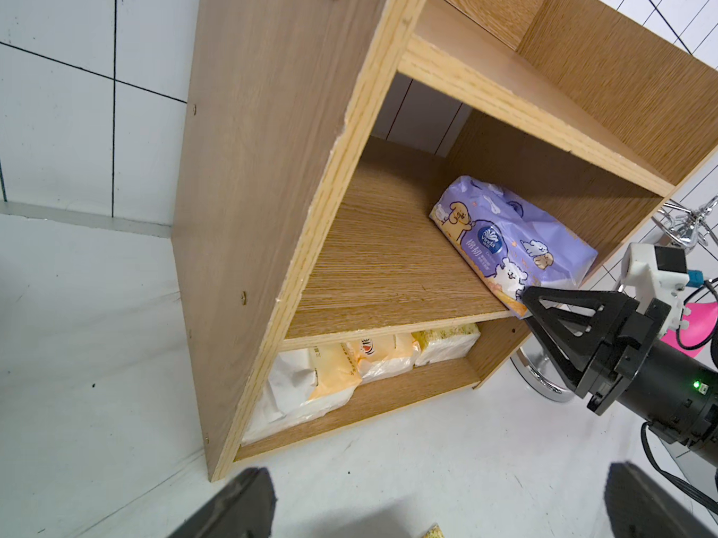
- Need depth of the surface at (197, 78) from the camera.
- Seen from the camera, the surface at (197, 78) lies at a depth of 0.324 m.
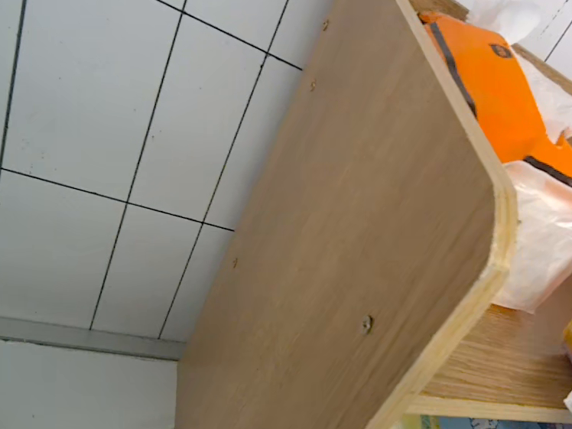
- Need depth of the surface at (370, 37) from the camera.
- Seen from the camera, the surface at (370, 37) lies at a depth of 0.279 m.
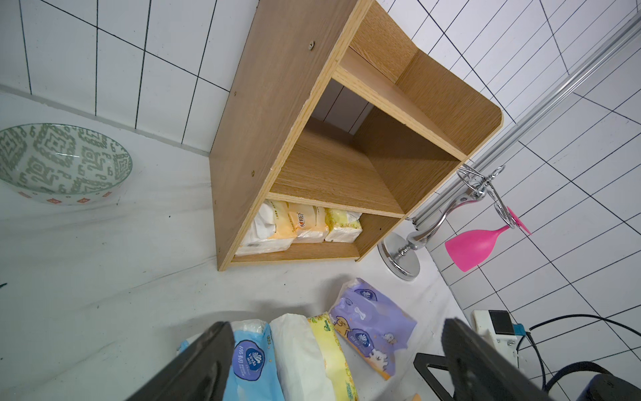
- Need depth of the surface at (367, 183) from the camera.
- Seen from the camera, the surface at (367, 183) lies at a depth of 0.453 m.
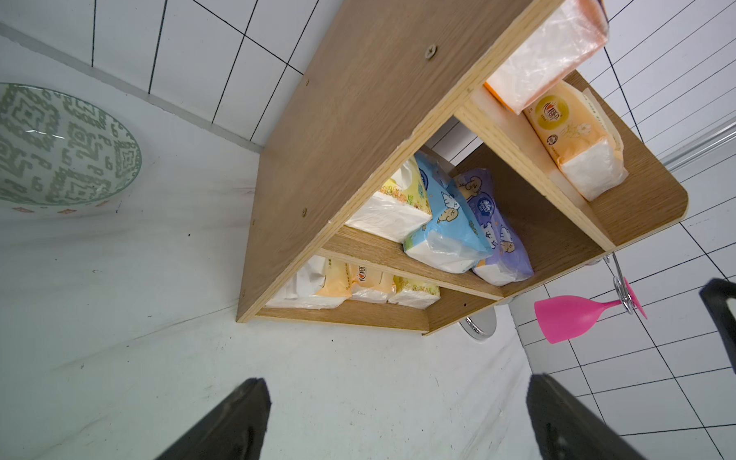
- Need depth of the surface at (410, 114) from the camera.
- Seen from the camera, the surface at (410, 114) lies at a depth of 0.153 m.
